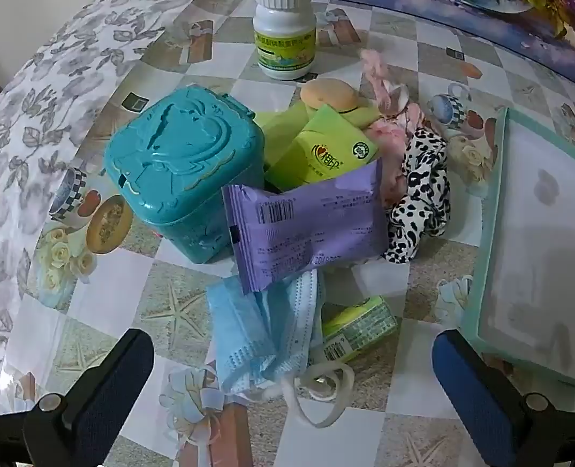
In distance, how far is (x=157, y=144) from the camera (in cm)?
16.6

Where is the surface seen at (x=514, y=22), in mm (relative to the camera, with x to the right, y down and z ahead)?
(328, -309, 317)

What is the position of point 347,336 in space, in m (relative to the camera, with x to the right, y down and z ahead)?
(0.035, 0.061, 0.186)

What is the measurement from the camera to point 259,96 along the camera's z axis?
30.1 cm

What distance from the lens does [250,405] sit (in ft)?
0.623

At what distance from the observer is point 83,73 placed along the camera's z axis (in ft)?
1.125

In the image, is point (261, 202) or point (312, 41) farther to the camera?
point (312, 41)

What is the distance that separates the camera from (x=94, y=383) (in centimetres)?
7.1

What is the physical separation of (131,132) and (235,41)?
0.241 metres

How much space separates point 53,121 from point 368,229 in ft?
1.231

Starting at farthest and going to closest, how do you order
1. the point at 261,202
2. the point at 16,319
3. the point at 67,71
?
the point at 67,71, the point at 16,319, the point at 261,202

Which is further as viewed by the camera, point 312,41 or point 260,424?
point 312,41

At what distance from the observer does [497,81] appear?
31.4cm

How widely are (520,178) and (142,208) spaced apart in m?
0.314

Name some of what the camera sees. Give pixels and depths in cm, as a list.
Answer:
- purple packet (310, 226): 18.0 cm
- pink scrunchie (386, 90): 22.9 cm
- teal plastic box (180, 171): 15.9 cm
- green tissue pack (326, 151): 20.4 cm
- small green carton (360, 324): 18.8 cm
- blue face mask (263, 330): 15.8 cm

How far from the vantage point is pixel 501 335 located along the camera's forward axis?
200 millimetres

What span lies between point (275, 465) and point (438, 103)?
34.8cm

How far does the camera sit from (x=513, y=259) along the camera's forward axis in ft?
0.733
